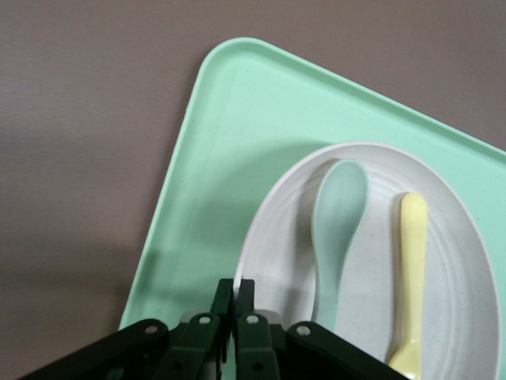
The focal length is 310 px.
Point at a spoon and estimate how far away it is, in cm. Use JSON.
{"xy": [341, 197], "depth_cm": 20.1}
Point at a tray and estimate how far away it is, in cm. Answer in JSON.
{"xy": [266, 107], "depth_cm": 21.4}
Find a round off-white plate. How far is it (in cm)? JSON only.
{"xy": [461, 309], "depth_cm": 22.2}
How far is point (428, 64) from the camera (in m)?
0.25
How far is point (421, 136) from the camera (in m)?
0.25
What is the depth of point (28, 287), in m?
0.19
